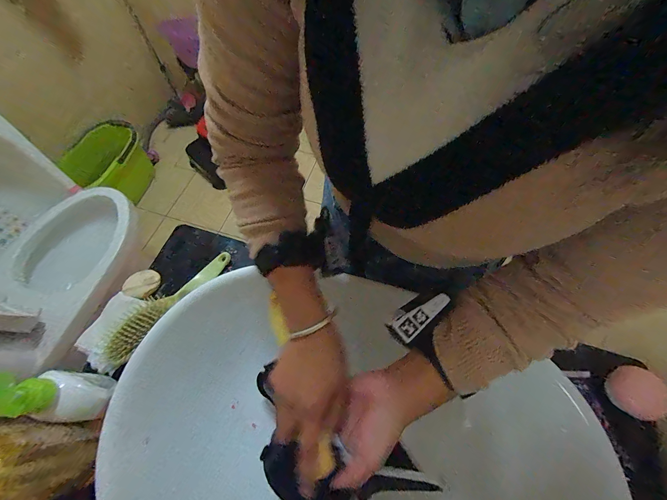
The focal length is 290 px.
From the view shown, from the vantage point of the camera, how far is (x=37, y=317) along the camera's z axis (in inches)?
31.22

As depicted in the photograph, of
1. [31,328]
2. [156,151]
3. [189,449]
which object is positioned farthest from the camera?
[156,151]

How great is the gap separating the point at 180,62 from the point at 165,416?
169.6cm

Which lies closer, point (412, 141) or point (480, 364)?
point (412, 141)

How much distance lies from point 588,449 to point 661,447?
0.109m

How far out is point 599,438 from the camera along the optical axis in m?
0.341

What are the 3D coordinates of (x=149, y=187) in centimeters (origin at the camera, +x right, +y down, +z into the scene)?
(-93.2, -31.9, 146.5)

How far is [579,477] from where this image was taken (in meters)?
0.335

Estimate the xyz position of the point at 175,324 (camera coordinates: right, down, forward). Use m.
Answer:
(-0.223, 0.106, 0.407)

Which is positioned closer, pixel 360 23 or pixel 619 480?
pixel 360 23

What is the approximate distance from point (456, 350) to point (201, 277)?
39.0cm

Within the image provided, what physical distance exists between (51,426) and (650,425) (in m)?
0.726

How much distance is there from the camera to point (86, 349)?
44.6cm

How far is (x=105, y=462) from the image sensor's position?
336 millimetres

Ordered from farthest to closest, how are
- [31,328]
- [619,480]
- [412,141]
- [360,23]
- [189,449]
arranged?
[31,328] → [189,449] → [619,480] → [412,141] → [360,23]

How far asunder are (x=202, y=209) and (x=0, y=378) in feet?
4.322

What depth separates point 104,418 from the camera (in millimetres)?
351

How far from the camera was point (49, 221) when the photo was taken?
1.021 metres

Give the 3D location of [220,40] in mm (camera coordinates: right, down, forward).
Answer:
(-83, -155, 213)

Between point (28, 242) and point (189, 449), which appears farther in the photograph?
point (28, 242)

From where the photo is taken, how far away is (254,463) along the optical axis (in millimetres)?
415

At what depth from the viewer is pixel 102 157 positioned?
1.434 metres

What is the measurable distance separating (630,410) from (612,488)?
0.154m
